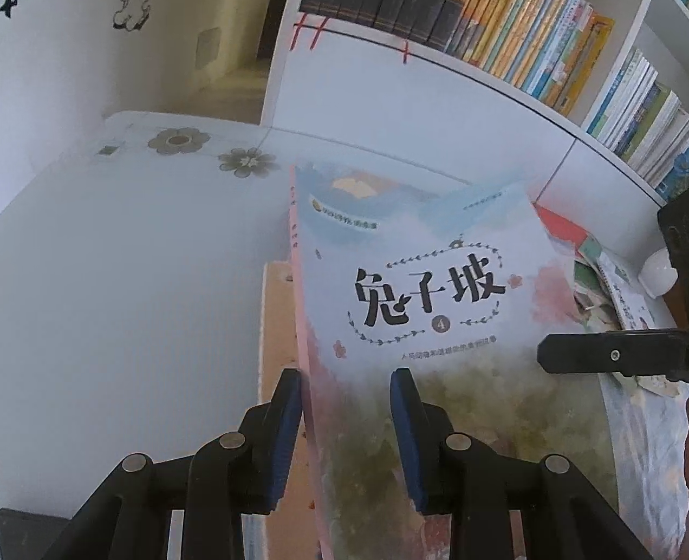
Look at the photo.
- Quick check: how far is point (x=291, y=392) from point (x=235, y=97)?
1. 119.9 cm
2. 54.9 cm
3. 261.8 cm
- 3. 261.8 cm
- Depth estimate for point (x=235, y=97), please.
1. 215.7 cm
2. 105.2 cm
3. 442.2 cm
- 1. 215.7 cm
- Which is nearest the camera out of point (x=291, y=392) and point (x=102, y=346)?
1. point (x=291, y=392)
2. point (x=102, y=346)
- 1. point (x=291, y=392)
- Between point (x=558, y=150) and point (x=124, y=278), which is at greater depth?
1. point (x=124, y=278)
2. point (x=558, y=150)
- 2. point (x=558, y=150)
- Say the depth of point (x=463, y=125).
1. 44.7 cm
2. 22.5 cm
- 1. 44.7 cm
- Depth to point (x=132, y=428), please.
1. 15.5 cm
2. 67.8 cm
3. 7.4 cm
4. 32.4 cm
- 1. 15.5 cm
